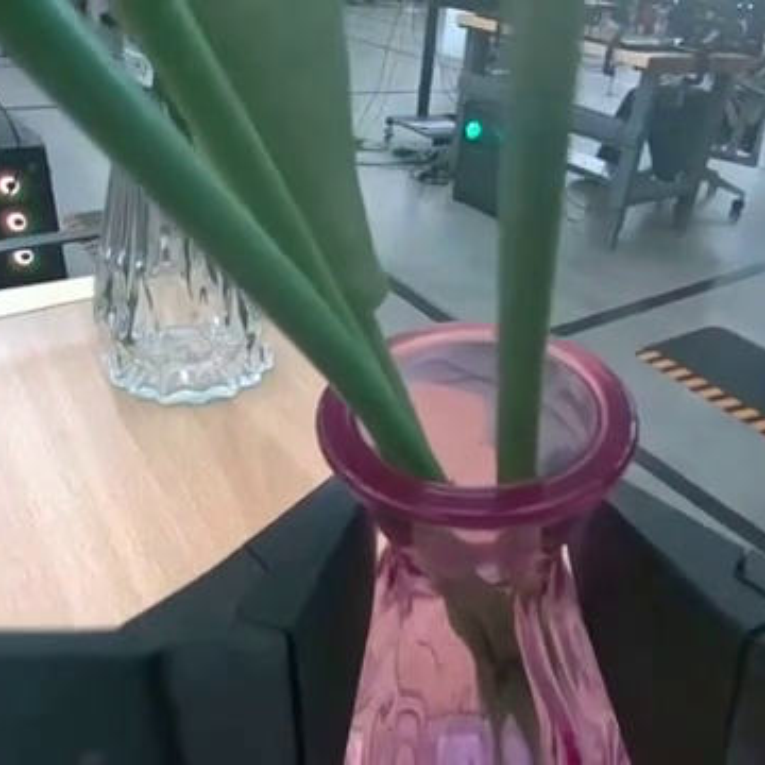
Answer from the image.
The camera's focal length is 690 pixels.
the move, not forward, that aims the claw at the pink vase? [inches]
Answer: 0.0 in right, 1.0 in down
